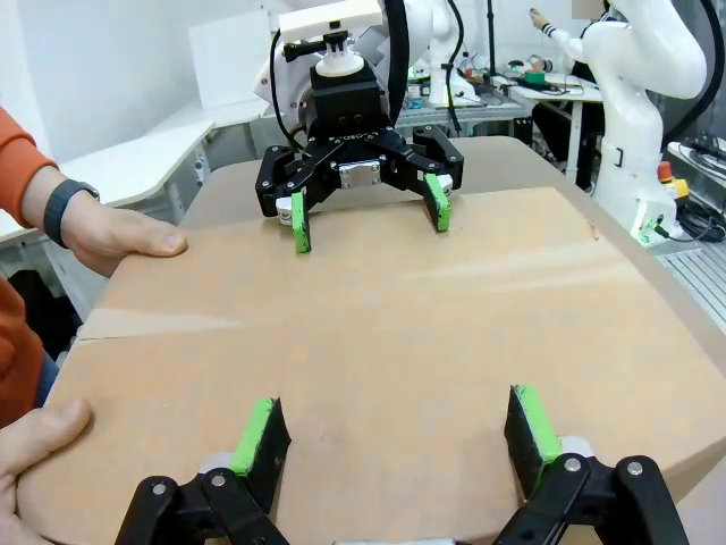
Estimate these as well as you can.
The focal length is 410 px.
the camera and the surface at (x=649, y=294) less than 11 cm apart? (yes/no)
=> No.
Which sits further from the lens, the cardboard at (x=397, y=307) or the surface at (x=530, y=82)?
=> surface at (x=530, y=82)
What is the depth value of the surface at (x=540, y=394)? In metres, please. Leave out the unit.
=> 0.148
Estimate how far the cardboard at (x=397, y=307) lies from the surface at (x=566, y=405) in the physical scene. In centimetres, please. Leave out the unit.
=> 9.9
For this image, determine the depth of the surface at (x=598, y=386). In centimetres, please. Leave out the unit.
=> 14.6
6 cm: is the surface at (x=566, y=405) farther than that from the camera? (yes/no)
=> Yes.
